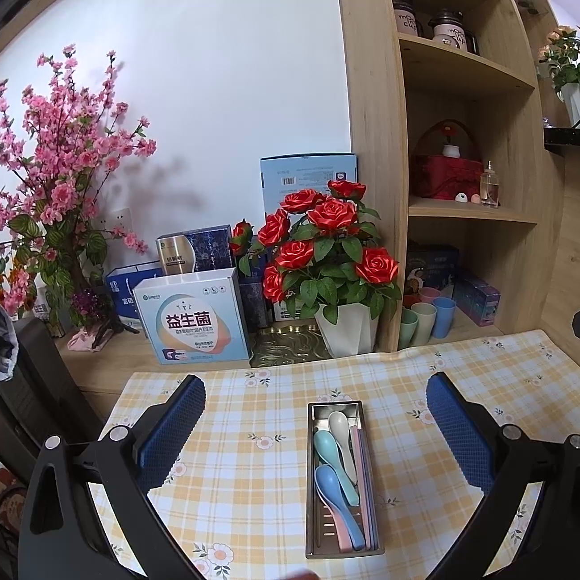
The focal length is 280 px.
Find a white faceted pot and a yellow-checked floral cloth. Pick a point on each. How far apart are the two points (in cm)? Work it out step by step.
White faceted pot: pixel (349, 332), depth ≈ 60.2 cm
Yellow-checked floral cloth: pixel (245, 464), depth ≈ 39.1 cm
Difference in the image plane ≈ 28.2 cm
Depth difference = 60.2 - 39.1 = 21.1 cm
Straight-line distance = sqrt(difference in the image plane^2 + depth difference^2) = sqrt(28.2^2 + 21.1^2) = 35.2 cm
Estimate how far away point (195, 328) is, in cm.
64.6
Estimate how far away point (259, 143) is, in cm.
72.7
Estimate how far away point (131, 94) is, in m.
0.579
